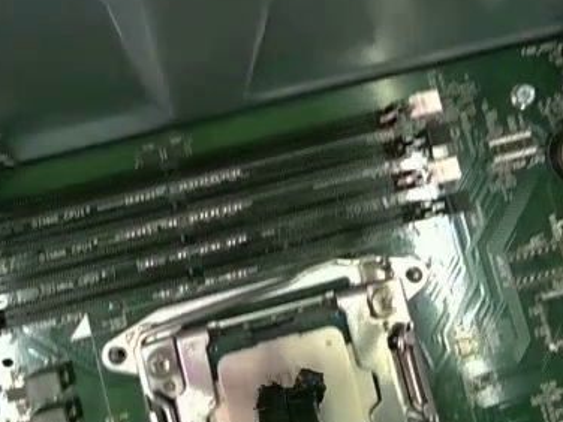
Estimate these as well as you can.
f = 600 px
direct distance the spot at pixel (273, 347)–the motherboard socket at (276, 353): 2 millimetres
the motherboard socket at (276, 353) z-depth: 179 millimetres
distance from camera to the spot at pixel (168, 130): 185 millimetres
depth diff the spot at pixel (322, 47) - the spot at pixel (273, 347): -30 millimetres
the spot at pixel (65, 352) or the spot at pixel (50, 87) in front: the spot at pixel (50, 87)
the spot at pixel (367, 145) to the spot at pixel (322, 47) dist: 49 millimetres
